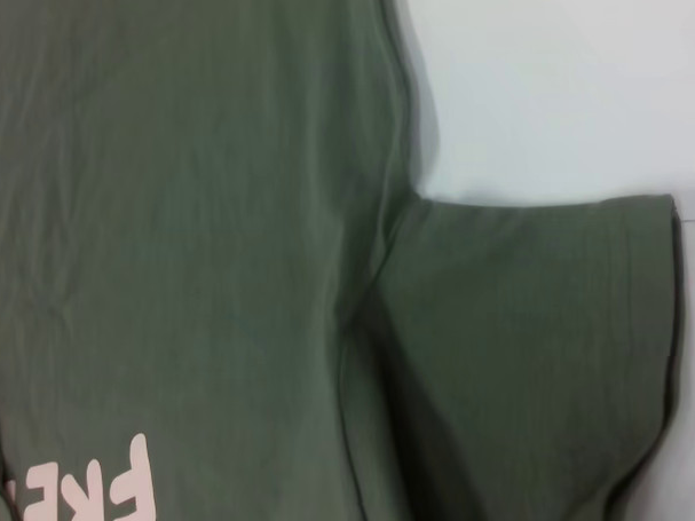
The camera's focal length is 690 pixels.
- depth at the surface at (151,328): 345 mm
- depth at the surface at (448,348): 237 mm
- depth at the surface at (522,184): 238 mm
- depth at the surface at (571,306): 214 mm
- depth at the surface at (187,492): 302 mm
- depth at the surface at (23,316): 425 mm
